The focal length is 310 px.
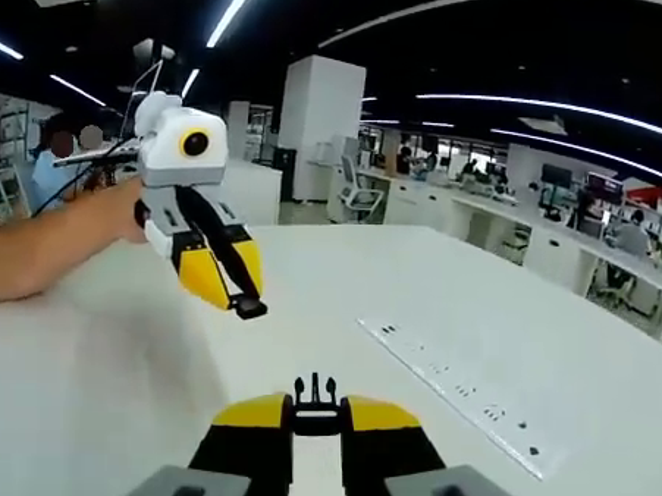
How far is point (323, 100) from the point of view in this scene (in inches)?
178.28

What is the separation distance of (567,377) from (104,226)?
0.575 m

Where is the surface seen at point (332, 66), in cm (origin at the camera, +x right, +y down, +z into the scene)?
(5.2, -292.3, 441.2)

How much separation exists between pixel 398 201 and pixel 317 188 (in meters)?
2.106

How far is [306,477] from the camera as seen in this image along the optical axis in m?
0.169

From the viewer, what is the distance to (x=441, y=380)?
0.287 metres

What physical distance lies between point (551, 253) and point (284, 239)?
72.42 inches

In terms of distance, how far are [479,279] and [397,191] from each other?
8.197 feet

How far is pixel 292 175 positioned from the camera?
15.722 ft

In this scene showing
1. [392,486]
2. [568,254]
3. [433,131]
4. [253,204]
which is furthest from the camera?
[433,131]

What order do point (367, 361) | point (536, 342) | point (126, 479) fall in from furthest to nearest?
point (536, 342) > point (367, 361) > point (126, 479)

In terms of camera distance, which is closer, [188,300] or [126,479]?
[126,479]

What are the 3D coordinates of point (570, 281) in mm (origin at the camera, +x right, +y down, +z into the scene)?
(1545, 185, 1564)

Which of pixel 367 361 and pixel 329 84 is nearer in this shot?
pixel 367 361

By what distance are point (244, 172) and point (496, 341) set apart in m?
1.949

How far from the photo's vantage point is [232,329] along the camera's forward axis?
12.98 inches

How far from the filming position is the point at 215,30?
10.646ft

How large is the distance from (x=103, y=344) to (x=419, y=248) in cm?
68.2

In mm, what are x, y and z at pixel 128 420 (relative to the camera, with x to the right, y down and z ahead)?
(-158, 133, 178)

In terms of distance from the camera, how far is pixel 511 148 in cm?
464.8

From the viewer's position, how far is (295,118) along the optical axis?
4.714 metres

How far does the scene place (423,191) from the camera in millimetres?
2719

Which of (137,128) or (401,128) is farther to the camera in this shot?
(401,128)
